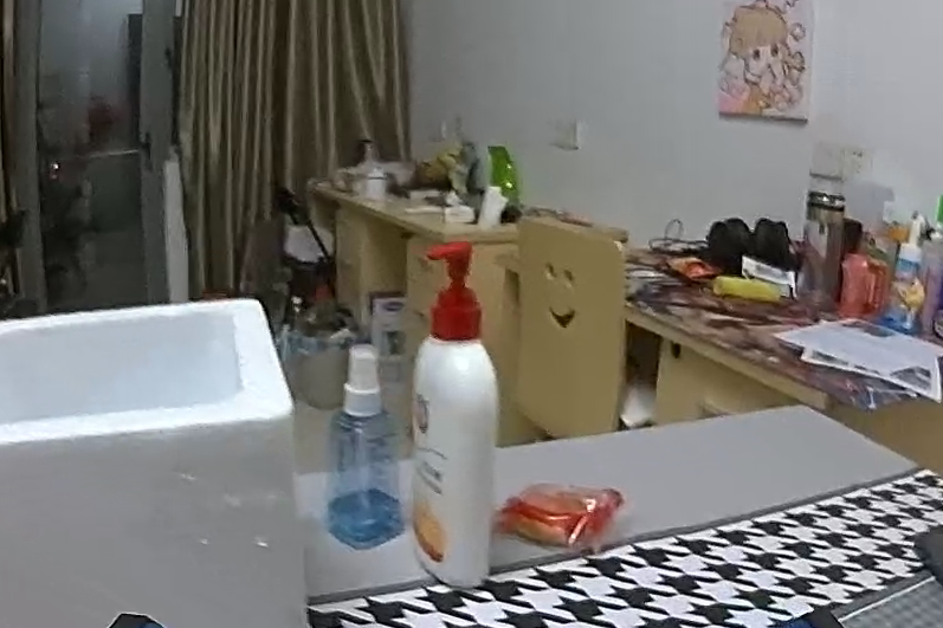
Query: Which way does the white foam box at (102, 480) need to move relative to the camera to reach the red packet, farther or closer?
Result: farther
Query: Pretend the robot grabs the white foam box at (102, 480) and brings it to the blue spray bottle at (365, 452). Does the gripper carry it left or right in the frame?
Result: right
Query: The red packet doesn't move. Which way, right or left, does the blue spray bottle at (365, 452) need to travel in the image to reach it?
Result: right
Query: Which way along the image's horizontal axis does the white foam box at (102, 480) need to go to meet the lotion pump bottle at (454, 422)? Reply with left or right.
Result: right
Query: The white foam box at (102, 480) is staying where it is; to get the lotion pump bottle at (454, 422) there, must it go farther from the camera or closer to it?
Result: closer
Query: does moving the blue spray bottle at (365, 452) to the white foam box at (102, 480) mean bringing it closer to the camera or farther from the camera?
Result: closer
